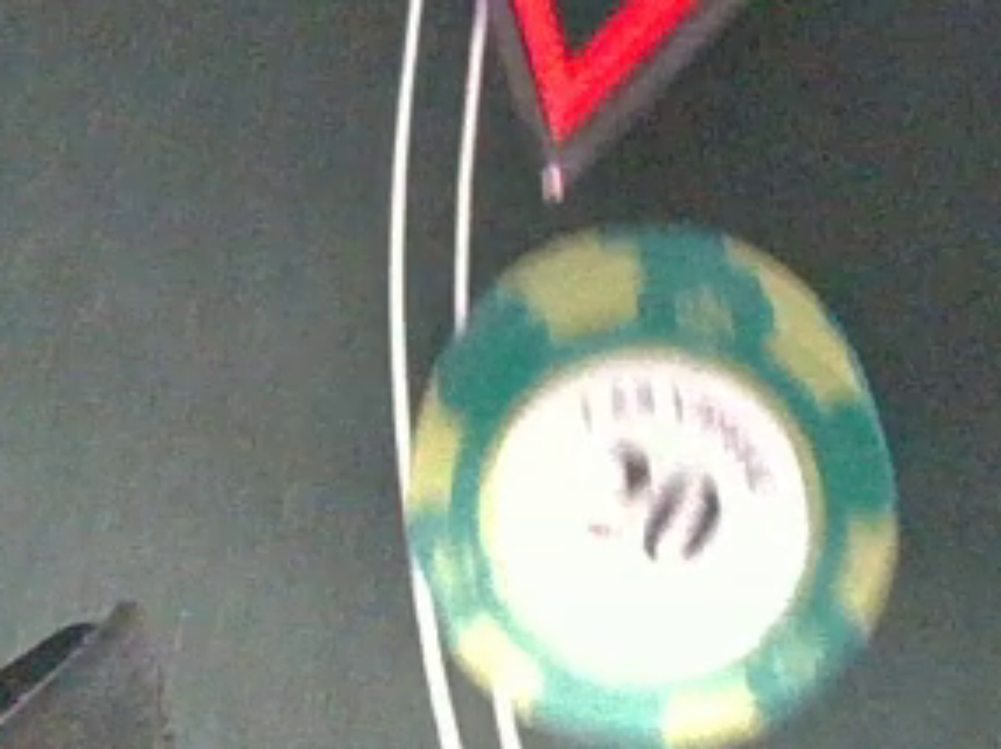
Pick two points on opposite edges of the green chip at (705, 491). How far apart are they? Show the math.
True size ~ 3.9 cm
Edges: (411, 491), (890, 491)
Size in the image = 890 - 411 = 479 px
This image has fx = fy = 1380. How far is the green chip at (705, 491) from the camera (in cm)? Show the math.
Depth = focal length * true size / size in the image = 1380 * 3.9 / 479 = 11.2 cm
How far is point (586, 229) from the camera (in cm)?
11.8
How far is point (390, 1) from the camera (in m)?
0.116
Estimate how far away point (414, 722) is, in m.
0.125
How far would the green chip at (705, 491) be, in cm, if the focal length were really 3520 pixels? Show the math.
Depth = focal length * true size / size in the image = 3520 * 3.9 / 479 = 28.7 cm
